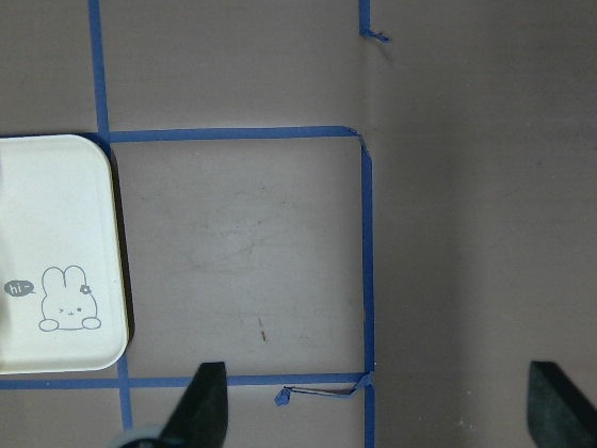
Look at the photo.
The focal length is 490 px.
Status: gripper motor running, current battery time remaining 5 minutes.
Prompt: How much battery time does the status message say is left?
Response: 5 minutes

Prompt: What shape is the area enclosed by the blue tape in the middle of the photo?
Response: It is roughly a square.

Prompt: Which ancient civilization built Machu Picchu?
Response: The Inca

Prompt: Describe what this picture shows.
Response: A view from above of a grey-brown surface marked with strips of blue tape, with a white tray bearing a bunny drawing at the left and dark gripper fingers at the bottom.

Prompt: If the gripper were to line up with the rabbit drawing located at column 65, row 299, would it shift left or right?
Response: left

